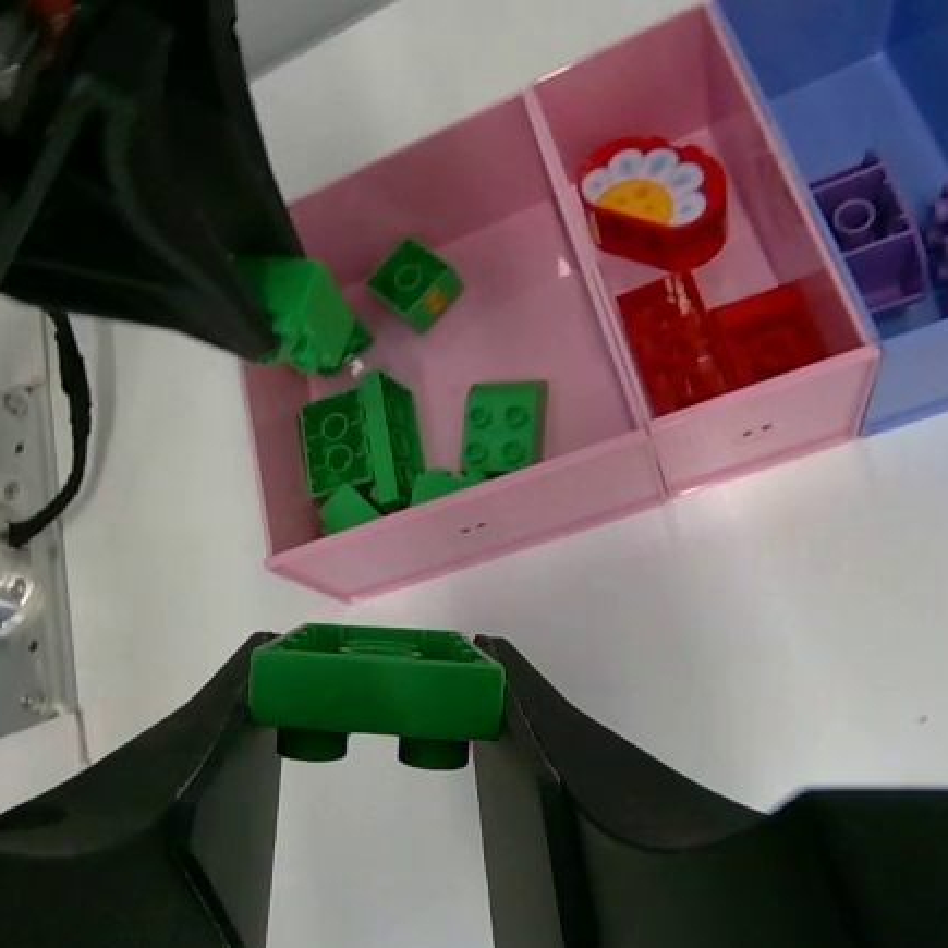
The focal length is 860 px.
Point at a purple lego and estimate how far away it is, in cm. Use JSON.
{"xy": [859, 201], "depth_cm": 30.9}
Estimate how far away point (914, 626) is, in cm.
30.5
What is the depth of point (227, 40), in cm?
20.5
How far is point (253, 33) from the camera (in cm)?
57.4
